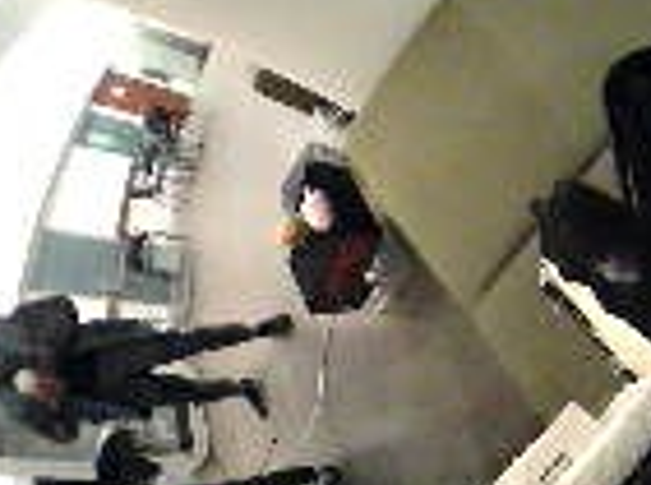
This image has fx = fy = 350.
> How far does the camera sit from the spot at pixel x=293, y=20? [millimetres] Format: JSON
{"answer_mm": 870}
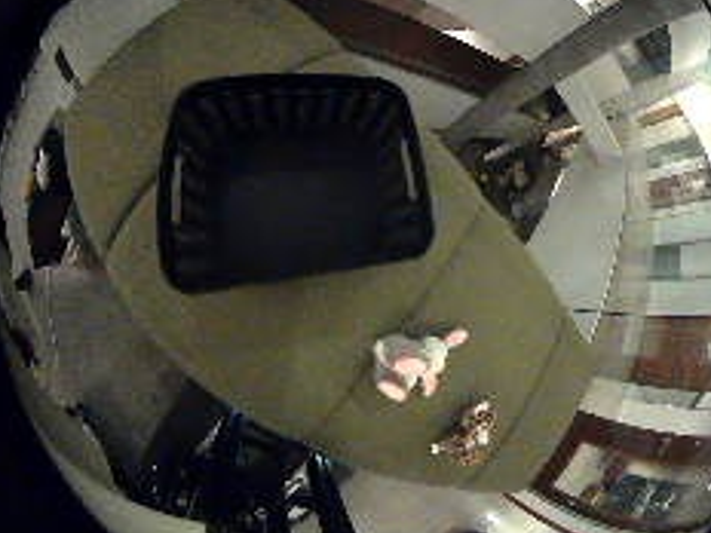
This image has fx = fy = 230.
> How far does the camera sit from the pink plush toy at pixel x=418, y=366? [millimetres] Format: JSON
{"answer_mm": 362}
